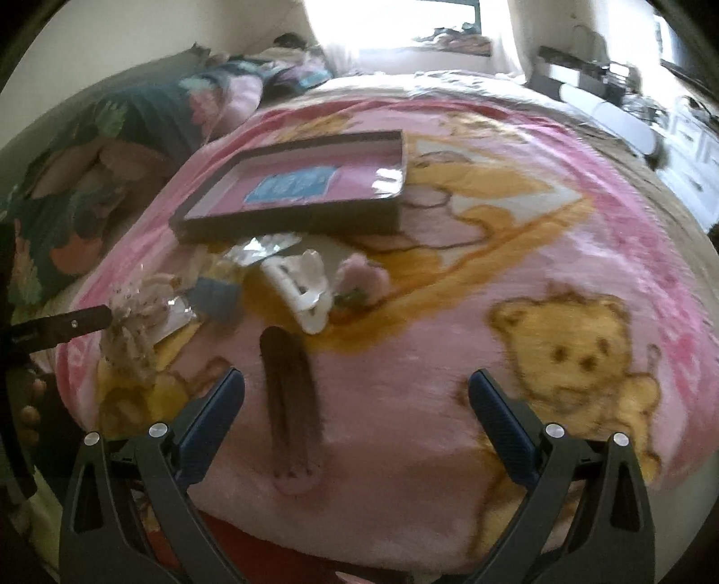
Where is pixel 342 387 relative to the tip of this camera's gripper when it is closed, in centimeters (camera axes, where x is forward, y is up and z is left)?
(3.8, -2.1, 1.0)

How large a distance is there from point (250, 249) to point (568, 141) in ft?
2.29

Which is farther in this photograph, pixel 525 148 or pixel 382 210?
pixel 525 148

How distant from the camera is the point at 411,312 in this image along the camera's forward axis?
0.650 ft

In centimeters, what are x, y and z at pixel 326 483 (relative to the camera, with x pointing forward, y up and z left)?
(13.5, -11.1, 1.8)

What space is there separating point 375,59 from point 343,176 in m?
2.69

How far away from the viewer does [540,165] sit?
0.35 metres

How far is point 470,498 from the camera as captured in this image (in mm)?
121

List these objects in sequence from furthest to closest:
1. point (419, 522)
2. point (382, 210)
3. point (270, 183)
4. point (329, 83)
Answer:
point (329, 83) > point (270, 183) > point (382, 210) > point (419, 522)

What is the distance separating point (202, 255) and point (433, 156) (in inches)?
14.12

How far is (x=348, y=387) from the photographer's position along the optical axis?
166 millimetres

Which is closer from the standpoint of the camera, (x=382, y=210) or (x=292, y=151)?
(x=382, y=210)

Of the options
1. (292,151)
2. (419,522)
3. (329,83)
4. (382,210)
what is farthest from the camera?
(329,83)

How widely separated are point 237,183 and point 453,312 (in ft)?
1.34

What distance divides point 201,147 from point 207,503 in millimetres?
696

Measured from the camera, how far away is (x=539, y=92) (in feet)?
5.11

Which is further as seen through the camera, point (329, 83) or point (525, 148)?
point (329, 83)

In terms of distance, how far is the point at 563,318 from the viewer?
173 mm

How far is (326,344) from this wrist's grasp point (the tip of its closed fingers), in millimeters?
63

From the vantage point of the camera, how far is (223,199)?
38.4cm

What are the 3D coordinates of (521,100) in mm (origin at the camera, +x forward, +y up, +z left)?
(635, 661, -560)

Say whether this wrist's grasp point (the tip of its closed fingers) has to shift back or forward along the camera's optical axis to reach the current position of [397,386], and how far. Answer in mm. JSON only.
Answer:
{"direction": "forward", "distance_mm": 34}

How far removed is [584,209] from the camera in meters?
0.27

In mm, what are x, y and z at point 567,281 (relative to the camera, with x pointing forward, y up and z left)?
(196, 13, -191)

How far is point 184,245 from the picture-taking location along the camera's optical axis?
313 millimetres

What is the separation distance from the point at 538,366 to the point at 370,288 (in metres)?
0.13

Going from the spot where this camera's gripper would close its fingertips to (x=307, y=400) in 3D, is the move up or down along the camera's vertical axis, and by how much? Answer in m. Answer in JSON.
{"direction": "down", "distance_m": 0.028}
